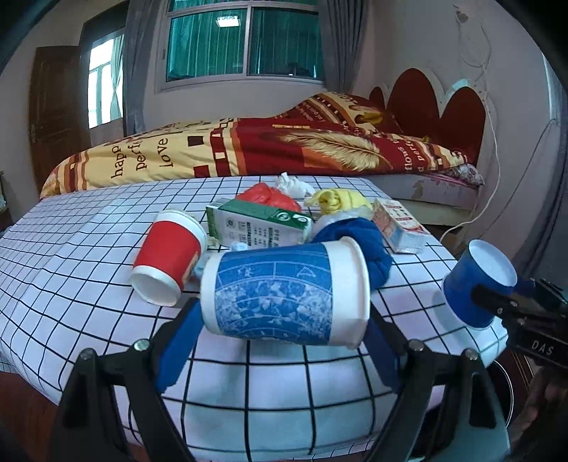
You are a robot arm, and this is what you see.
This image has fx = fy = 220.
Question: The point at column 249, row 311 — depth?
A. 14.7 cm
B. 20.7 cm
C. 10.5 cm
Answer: C.

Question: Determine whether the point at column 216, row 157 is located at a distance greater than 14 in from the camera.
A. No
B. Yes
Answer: B.

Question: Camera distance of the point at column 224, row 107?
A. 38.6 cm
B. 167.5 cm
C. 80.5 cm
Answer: B.

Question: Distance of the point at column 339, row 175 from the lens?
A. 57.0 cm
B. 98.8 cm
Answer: A.

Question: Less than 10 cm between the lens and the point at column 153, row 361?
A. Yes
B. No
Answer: A.

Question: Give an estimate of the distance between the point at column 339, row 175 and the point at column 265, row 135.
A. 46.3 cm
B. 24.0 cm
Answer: B.

